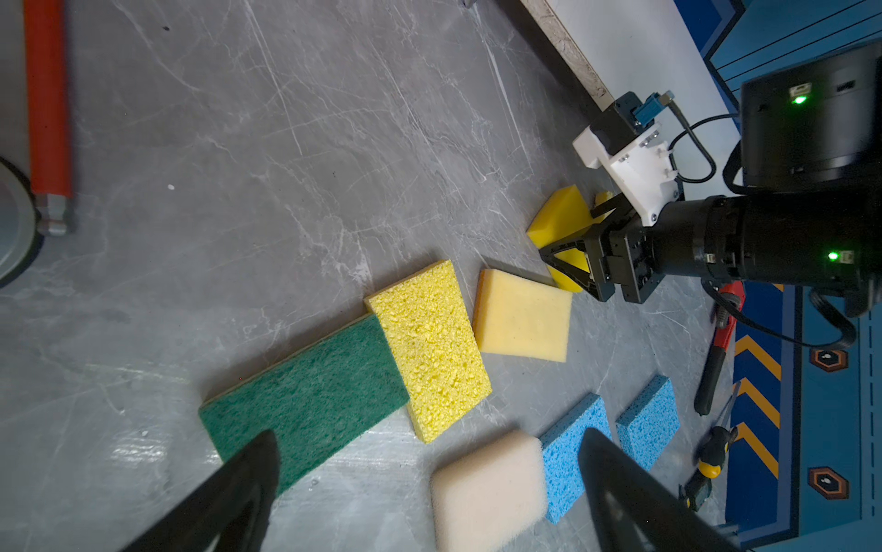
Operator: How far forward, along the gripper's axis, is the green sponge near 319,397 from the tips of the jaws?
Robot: 0.083 m.
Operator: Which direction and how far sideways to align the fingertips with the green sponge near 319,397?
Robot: Left 0.072 m.
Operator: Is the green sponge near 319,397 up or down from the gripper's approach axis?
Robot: Down.
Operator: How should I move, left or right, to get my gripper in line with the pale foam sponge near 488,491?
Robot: Right.
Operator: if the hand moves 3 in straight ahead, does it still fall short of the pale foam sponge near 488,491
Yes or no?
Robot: Yes.
